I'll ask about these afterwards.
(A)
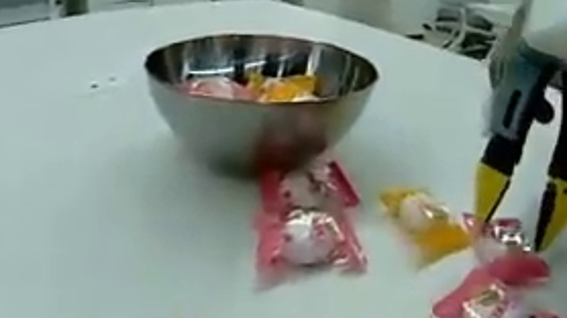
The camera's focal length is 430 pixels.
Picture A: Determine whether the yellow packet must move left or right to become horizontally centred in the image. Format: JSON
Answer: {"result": "left"}
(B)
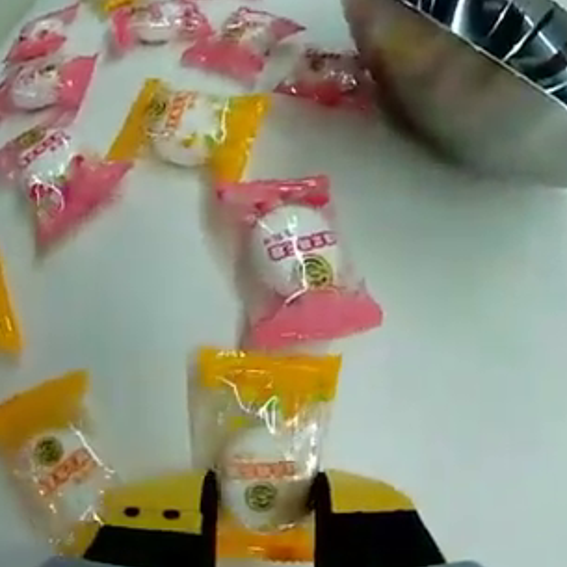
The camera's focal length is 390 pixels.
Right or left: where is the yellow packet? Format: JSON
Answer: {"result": "left"}
